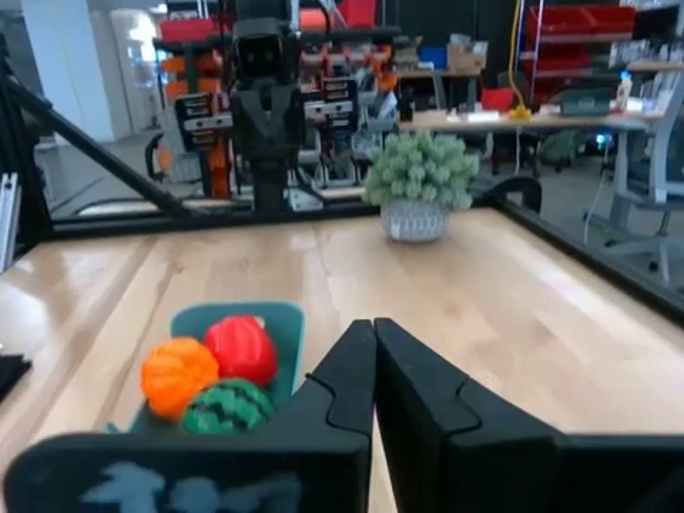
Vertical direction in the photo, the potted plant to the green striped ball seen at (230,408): down.
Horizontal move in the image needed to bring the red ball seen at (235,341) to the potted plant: right.
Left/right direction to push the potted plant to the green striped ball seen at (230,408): left.
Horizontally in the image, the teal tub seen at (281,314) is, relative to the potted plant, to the left.
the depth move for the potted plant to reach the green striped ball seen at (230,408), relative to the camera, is closer
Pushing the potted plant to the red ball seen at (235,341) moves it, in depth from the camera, closer
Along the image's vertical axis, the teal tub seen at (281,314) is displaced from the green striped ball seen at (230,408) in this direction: up.
